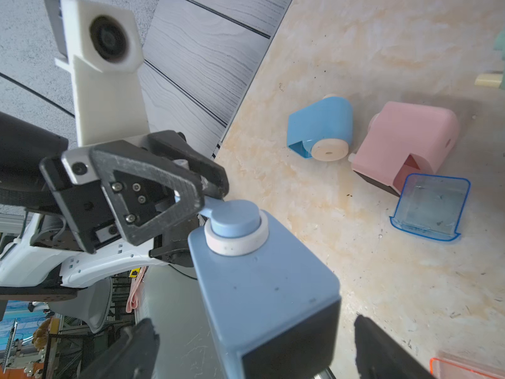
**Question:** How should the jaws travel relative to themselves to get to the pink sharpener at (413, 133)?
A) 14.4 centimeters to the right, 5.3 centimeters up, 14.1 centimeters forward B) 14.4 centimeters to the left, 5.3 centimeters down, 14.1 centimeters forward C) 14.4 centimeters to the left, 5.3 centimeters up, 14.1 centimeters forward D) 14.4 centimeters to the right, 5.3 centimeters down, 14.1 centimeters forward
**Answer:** A

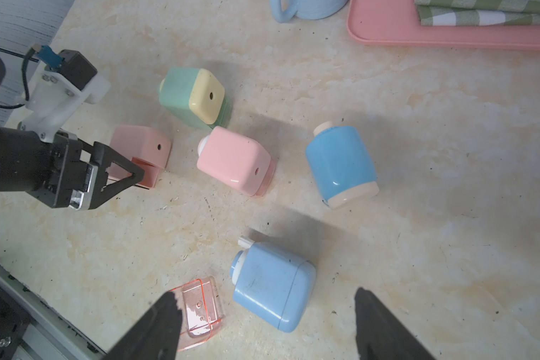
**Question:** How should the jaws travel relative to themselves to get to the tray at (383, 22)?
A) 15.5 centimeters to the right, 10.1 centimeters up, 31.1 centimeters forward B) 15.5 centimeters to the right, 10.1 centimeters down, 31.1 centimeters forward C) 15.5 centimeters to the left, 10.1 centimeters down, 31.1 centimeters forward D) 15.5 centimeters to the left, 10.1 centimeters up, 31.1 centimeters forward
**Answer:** A

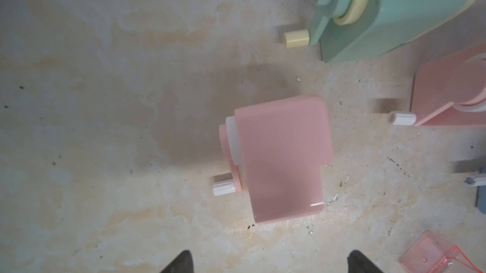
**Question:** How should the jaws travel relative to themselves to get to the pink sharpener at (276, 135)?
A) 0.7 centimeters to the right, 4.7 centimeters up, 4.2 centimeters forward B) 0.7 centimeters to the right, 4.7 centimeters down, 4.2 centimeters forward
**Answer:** A

